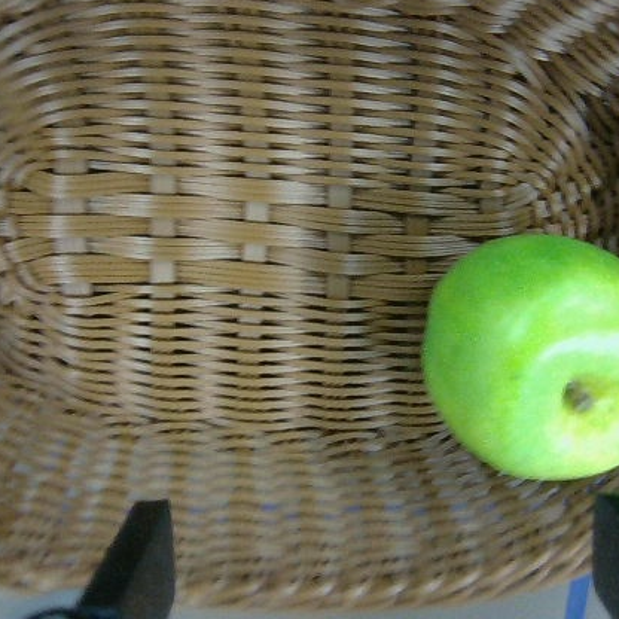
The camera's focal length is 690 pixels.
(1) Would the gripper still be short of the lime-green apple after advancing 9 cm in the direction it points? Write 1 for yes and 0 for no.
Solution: 0
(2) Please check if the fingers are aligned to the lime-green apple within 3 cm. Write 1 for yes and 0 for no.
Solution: 0
